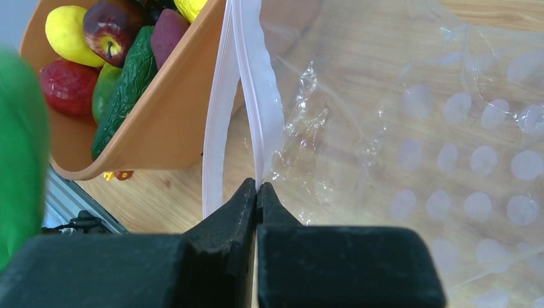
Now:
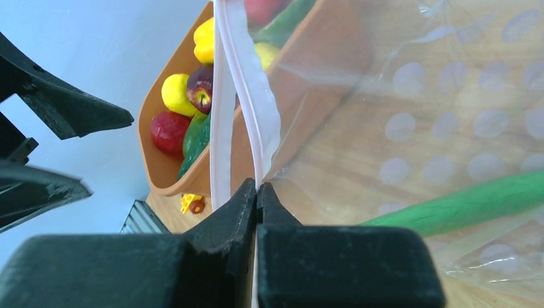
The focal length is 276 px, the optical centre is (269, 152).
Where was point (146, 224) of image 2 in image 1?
[62, 191]
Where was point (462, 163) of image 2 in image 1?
[411, 128]
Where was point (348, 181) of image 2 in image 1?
[295, 143]
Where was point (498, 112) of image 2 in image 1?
[448, 74]
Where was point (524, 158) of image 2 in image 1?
[466, 123]
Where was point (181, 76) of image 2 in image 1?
[72, 11]
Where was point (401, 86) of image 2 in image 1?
[352, 36]
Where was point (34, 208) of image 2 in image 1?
moved
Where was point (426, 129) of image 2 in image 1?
[378, 88]
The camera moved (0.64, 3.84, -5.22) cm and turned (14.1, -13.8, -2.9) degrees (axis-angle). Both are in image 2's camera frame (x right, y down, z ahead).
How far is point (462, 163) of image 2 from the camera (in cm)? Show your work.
In image 1: (411, 128)
Lens distortion: small
Without the rotation = (411, 128) rotated by (-14.1, 13.8, 2.9) degrees = (512, 209)
Disparity in x = 512 − 462 = 50 px
Pixels from centre = 512 − 269 = 243 px
Depth = (focal length × move right − pixels from centre × move ahead) / disparity = (276 × 0.64 − 243 × (-5.22)) / 50 = (176.64 − (-1268.46)) / 50 = 1445.1 / 50 = 28.9 cm
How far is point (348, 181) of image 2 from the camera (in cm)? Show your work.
In image 1: (295, 143)
Lens distortion: small
Without the rotation = (295, 143) rotated by (-14.1, 13.8, 2.9) degrees = (365, 217)
Disparity in y = 217 − 181 = 36 px
Pixels from centre = 217 − 152 = 65 px
Depth = (focal length × move down − pixels from centre × move ahead) / disparity = (276 × 3.84 − 65 × (-5.22)) / 36 = (1059.84 − (-339.3)) / 36 = 1399.14 / 36 = 38.9 cm
